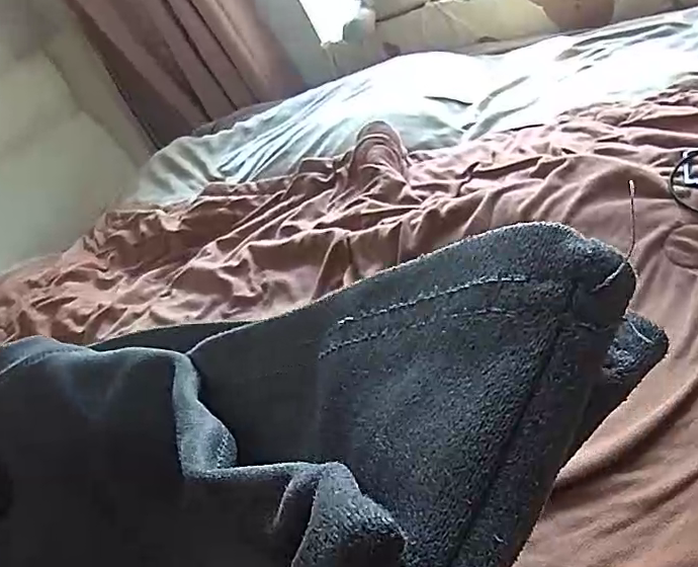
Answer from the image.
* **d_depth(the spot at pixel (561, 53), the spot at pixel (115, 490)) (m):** 1.11
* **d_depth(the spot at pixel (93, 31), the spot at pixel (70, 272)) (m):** 0.60
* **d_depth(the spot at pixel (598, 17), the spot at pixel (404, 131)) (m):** 0.35
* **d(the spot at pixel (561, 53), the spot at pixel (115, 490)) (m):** 1.35
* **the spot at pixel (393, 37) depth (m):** 1.62
